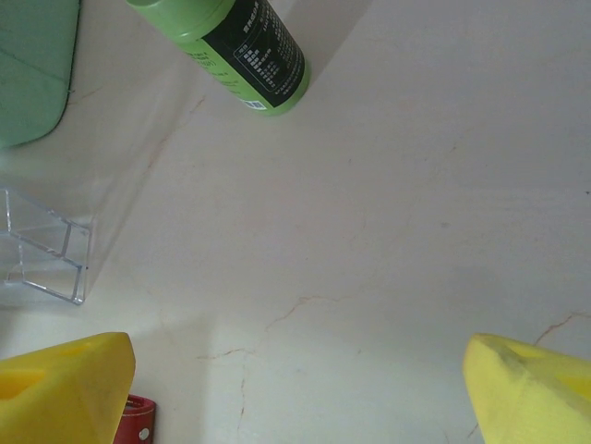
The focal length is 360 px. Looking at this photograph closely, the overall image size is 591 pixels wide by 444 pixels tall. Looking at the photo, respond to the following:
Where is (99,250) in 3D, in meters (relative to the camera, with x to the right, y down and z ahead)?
(-0.156, 0.023, 0.289)

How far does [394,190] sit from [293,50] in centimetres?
10.0

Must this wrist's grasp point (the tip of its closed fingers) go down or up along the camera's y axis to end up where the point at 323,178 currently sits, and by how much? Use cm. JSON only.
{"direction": "up", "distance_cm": 6.0}

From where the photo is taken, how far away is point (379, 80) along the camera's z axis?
0.700 feet

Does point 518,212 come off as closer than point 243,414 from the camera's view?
Yes

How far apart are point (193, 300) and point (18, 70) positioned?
250 mm

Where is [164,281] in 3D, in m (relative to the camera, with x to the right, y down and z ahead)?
(-0.091, 0.042, 0.255)

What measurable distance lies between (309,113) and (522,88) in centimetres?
11.6

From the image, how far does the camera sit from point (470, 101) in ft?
0.624

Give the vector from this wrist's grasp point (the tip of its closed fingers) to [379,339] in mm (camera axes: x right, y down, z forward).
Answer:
(43, 28, 95)

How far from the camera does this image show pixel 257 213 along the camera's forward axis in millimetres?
233

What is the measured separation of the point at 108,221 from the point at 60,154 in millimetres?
100

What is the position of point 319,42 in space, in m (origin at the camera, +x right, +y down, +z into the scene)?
(0.017, -0.117, 0.235)

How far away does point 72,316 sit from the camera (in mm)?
289

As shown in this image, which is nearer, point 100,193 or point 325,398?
point 325,398

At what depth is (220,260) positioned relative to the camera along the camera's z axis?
23.9 cm

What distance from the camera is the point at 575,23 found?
0.176 m

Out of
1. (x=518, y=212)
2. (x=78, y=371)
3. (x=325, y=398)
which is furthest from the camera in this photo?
(x=325, y=398)

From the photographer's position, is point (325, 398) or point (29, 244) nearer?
point (325, 398)

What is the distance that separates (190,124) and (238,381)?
182mm

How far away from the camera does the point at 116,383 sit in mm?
87

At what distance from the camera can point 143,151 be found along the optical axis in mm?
287

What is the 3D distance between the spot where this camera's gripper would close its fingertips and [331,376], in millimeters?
115

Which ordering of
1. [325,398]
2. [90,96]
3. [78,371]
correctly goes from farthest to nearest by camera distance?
[90,96], [325,398], [78,371]

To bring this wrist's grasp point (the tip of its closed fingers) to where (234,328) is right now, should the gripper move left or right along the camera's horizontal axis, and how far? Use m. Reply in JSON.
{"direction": "left", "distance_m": 0.038}

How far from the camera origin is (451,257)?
18.1cm

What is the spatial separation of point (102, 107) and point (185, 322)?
209mm
